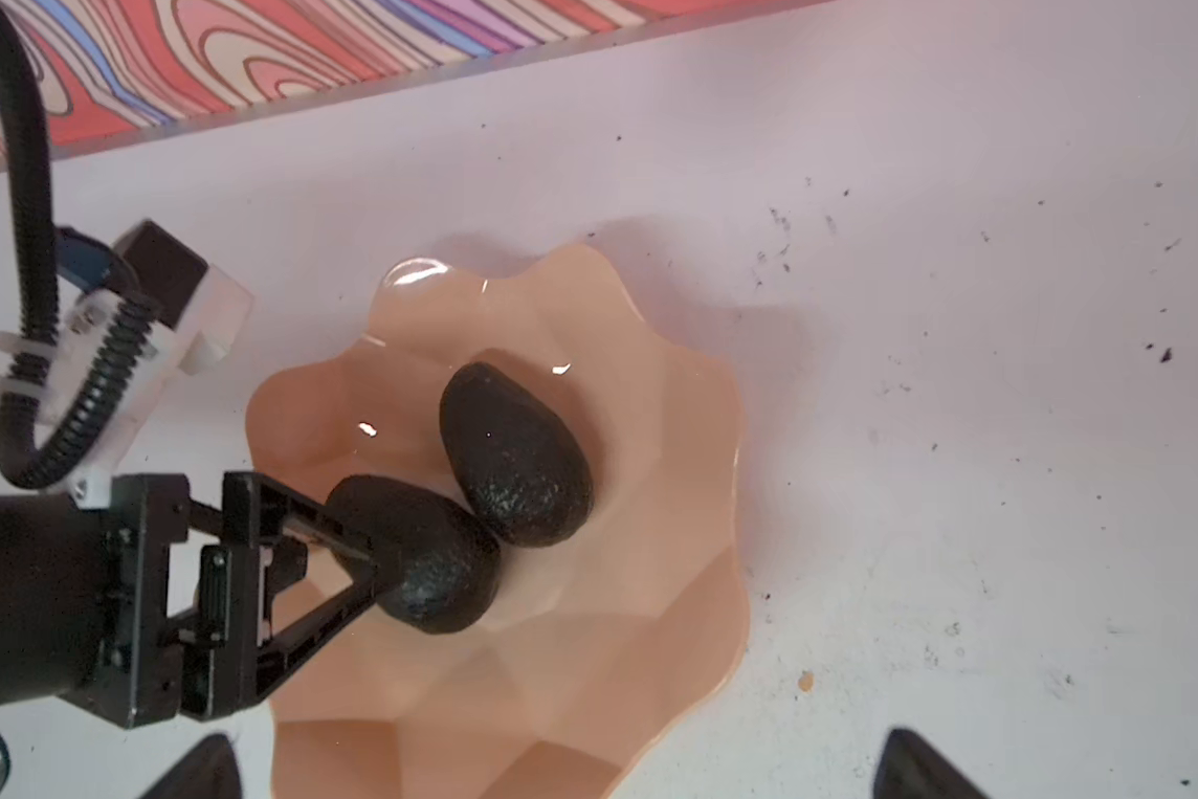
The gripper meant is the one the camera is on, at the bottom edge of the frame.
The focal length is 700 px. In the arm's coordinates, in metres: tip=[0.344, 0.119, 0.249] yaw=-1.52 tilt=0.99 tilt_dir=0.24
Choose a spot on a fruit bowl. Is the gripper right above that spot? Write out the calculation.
Fruit bowl: at (478, 735)
Where the gripper would land: (696, 770)
Error right in the image ~ -0.088 m
Error up in the image ~ 0.013 m
Image right, in the arm's axes = (cos(yaw), sin(yaw)) = (cos(-1.52), sin(-1.52)) = (0.051, -0.999)
Image up, in the arm's axes = (-sin(yaw), cos(yaw)) = (0.999, 0.051)
Move = error right * image right + error up * image up = -0.088 * (0.051, -0.999) + 0.013 * (0.999, 0.051) = (0.008, 0.089) m
Goal = tip + move = (0.344, 0.119) + (0.008, 0.089) = (0.352, 0.208) m
Distance to move = sqrt(0.008**2 + 0.089**2) = 0.089 m
Lined up (within 0.02 m)? 0.089 >= 0.02, so no
